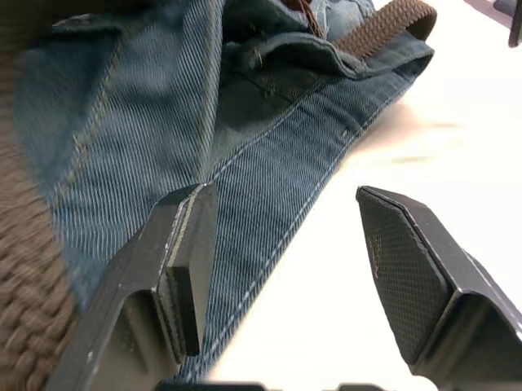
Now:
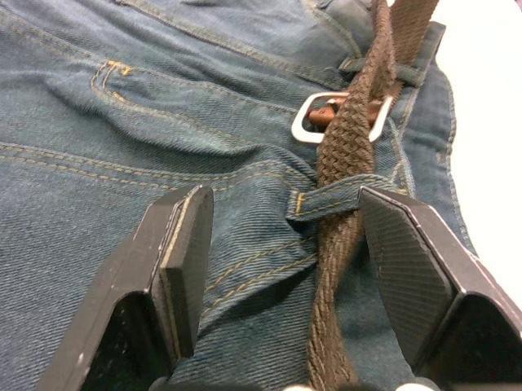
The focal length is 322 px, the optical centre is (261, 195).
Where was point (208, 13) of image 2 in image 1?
out of view
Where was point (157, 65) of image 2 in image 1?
out of view
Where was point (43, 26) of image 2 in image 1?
out of view
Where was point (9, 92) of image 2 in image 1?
out of view
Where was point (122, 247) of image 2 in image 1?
on the gripper
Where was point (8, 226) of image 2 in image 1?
out of view
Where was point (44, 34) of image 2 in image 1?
out of view
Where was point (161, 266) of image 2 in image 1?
on the gripper
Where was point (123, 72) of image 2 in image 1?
out of view
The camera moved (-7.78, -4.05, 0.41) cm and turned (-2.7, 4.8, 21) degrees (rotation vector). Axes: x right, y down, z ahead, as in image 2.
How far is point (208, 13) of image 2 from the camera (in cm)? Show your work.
In image 1: out of view, so can't triangulate
Depth ≈ 27.0 cm
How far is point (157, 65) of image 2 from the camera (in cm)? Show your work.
In image 1: out of view, so can't triangulate
Depth ≈ 20.8 cm
